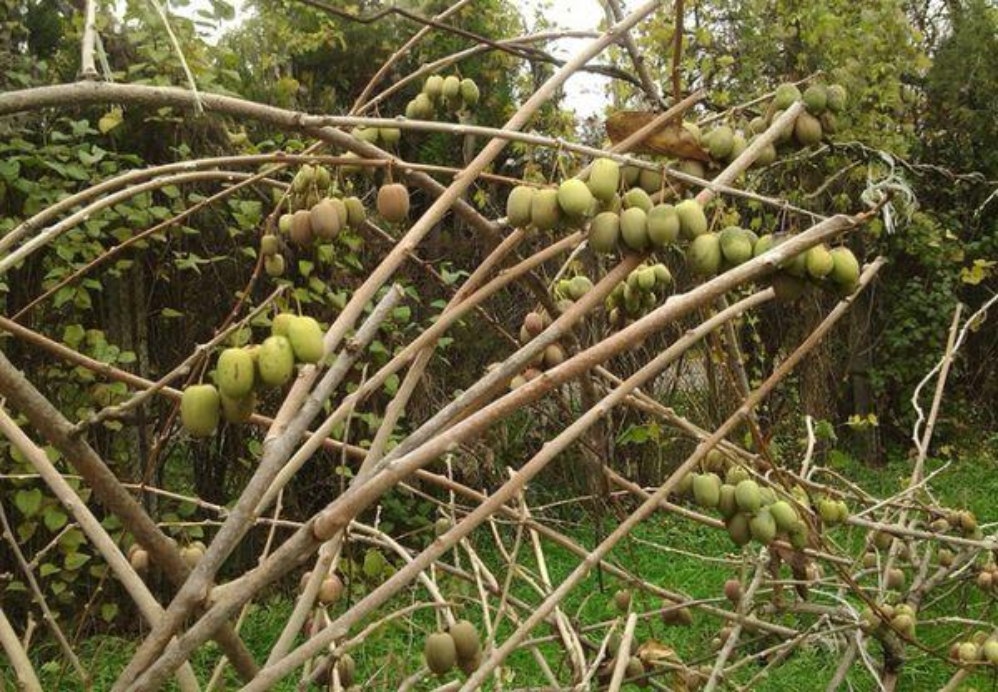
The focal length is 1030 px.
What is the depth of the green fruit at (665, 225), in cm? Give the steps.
Edge pixels: (663, 203), (663, 247)
True size ~ 3.2 cm
Size in pixels = 247 - 203 = 44 px
Depth = focal length * true size / size in pixels = 1030 * 3.2 / 44 = 74.9 cm
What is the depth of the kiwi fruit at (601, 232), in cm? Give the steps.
Edge pixels: (604, 211), (604, 253)
True size ~ 3.2 cm
Size in pixels = 253 - 211 = 42 px
Depth = focal length * true size / size in pixels = 1030 * 3.2 / 42 = 78.5 cm
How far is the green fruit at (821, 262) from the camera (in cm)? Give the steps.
Edge pixels: (820, 244), (820, 280)
True size ~ 2.8 cm
Size in pixels = 280 - 244 = 36 px
Depth = focal length * true size / size in pixels = 1030 * 2.8 / 36 = 80.1 cm
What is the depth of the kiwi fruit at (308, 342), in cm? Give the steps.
Edge pixels: (305, 316), (305, 363)
True size ~ 3.2 cm
Size in pixels = 363 - 316 = 47 px
Depth = focal length * true size / size in pixels = 1030 * 3.2 / 47 = 70.1 cm
